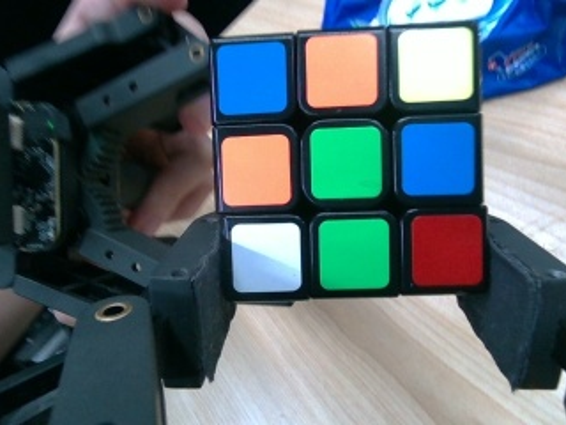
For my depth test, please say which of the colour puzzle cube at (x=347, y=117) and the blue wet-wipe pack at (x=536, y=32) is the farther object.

That's the blue wet-wipe pack.

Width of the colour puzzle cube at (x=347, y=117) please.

Maybe 5.5 cm.

